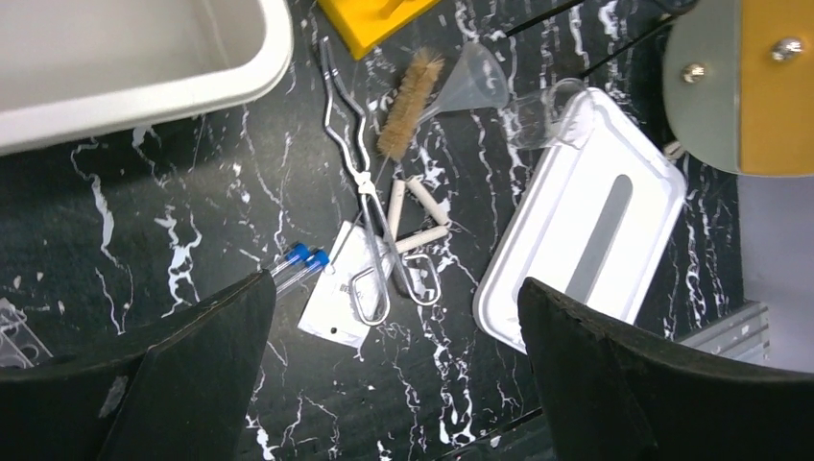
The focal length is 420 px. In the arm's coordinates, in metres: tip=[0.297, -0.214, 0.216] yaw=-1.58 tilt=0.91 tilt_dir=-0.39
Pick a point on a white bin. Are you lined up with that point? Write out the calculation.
White bin: at (134, 58)
Going straight down, the gripper lands at: (287, 244)
Gap right in the image ≈ -0.102 m
Gap up in the image ≈ 0.131 m
Image right, in the arm's axes = (cos(yaw), sin(yaw)) = (cos(-1.58), sin(-1.58)) = (-0.009, -1.000)
Image up, in the arm's axes = (-sin(yaw), cos(yaw)) = (1.000, -0.009)
Move = gap right × image right + gap up × image up = -0.102 × (-0.009, -1.000) + 0.131 × (1.000, -0.009) = (0.132, 0.101) m
Target = tip + move = (0.297, -0.214) + (0.132, 0.101) = (0.429, -0.113) m
Length of the move = √(0.132² + 0.101²) = 0.166 m
Lined up (within 0.02 m)? 0.166 ≥ 0.02, so no
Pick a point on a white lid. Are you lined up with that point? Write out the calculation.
White lid: at (586, 231)
Going straight down, the gripper lands at: (287, 244)
Gap right in the image ≈ 0.317 m
Gap up in the image ≈ 0.006 m
Image right, in the arm's axes = (cos(yaw), sin(yaw)) = (cos(-1.58), sin(-1.58)) = (-0.009, -1.000)
Image up, in the arm's axes = (-sin(yaw), cos(yaw)) = (1.000, -0.009)
Move = gap right × image right + gap up × image up = 0.317 × (-0.009, -1.000) + 0.006 × (1.000, -0.009) = (0.003, -0.317) m
Target = tip + move = (0.297, -0.214) + (0.003, -0.317) = (0.300, -0.531) m
Length of the move = √(0.003² + (-0.317)²) = 0.317 m
Lined up (within 0.02 m)? 0.317 ≥ 0.02, so no
